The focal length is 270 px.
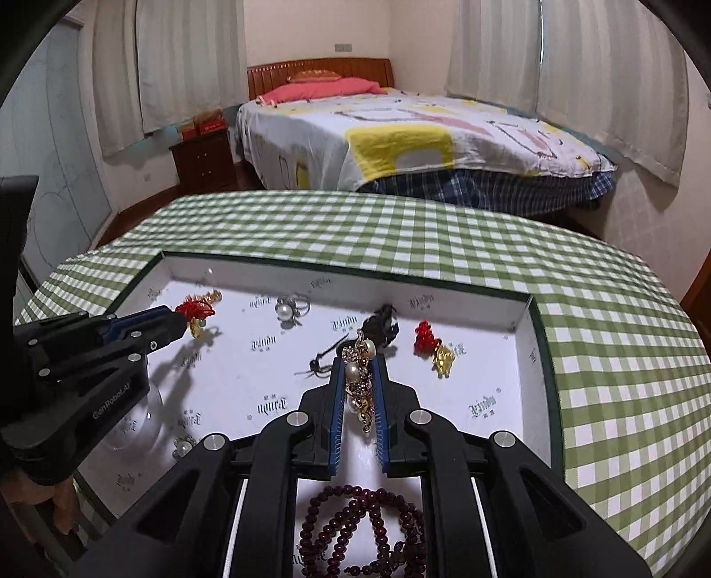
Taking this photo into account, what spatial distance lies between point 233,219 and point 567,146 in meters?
1.25

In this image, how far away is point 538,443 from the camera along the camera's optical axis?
0.352 feet

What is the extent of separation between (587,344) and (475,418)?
13.0 centimetres

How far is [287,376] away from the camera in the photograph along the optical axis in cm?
16.5

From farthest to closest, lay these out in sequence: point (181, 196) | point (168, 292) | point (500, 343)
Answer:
1. point (181, 196)
2. point (168, 292)
3. point (500, 343)

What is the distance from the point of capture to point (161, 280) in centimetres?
22.7

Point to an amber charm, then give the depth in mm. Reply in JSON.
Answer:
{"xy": [433, 346], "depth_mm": 170}

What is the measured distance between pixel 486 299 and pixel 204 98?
2.44 meters

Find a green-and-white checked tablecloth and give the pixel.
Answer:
(599,355)

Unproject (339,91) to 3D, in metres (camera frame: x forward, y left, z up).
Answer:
(1.557, 0.146, 1.488)

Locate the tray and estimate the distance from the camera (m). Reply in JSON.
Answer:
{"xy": [524, 311], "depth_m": 0.167}

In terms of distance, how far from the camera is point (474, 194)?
523 millimetres

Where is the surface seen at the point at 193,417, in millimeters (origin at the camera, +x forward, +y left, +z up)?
(140, 108, -77)

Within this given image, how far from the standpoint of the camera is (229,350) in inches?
7.06

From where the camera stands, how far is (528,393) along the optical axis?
136 millimetres

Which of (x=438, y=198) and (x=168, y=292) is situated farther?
(x=438, y=198)

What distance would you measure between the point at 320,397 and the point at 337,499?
0.07m

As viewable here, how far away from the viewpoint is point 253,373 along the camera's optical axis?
166 mm

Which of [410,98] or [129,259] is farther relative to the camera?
[410,98]

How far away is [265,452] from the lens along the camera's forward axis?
0.06 metres
